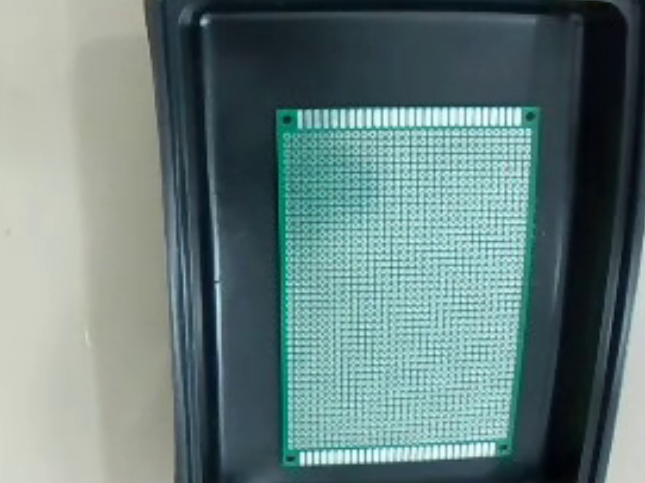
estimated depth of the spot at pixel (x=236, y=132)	246 millimeters
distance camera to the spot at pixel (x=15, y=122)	240 millimeters
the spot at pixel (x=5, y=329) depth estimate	259 millimeters
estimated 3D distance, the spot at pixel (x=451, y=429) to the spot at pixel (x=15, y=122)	172 millimeters
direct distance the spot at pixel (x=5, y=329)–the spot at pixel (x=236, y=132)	98 millimeters
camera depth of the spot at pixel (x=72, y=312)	260 millimeters
